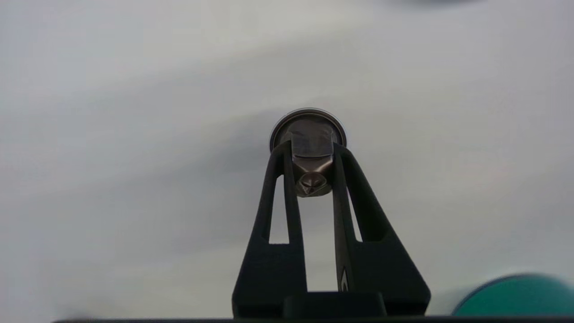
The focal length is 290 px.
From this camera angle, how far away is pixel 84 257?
215 millimetres

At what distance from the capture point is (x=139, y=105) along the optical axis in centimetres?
17.6

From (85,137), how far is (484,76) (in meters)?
0.249

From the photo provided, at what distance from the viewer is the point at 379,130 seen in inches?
7.12

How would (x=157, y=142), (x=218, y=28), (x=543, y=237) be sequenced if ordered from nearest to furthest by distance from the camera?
(x=218, y=28) < (x=157, y=142) < (x=543, y=237)

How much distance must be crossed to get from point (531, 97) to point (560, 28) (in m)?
0.038

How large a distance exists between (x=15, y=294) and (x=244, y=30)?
268 mm

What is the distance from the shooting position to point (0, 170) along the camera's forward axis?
19.1 cm

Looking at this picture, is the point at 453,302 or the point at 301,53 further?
the point at 453,302

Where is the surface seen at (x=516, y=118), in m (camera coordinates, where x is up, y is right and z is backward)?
(0.029, 0.140, -0.178)

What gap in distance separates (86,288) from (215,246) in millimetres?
113

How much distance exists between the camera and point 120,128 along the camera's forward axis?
181 mm

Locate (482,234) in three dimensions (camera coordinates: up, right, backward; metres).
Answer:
(-0.050, 0.138, -0.206)

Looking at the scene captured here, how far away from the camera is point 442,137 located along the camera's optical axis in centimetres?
18.2

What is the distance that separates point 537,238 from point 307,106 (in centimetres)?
19.2

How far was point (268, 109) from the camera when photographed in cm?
17.7

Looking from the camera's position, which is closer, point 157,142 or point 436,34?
point 436,34

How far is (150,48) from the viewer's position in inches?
6.50

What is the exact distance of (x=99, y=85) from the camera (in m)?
0.172

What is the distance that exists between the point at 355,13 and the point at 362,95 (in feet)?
0.148

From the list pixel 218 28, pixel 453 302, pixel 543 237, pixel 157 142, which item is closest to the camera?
pixel 218 28

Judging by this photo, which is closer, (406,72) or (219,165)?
(406,72)

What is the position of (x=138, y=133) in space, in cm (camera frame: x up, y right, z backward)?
(2.1, -9.7, -18.2)
